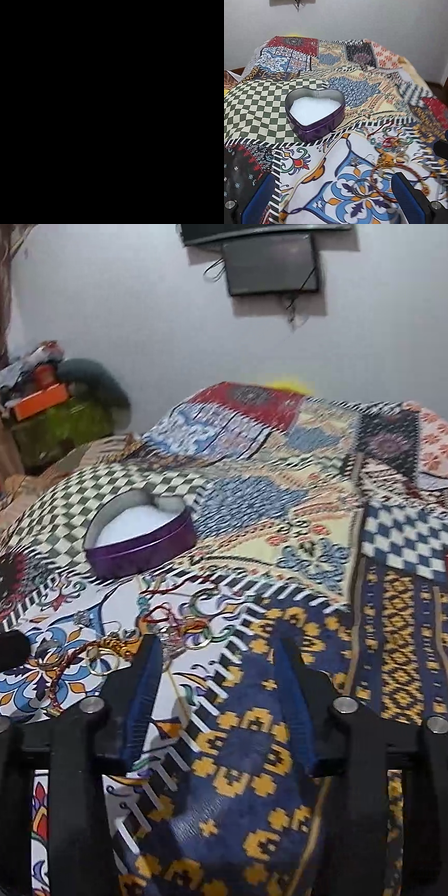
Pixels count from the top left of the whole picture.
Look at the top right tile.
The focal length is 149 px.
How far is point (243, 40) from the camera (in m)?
1.042
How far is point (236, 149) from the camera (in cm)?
17.9
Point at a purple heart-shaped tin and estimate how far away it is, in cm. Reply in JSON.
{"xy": [315, 116], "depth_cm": 22.7}
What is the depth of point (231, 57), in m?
1.136
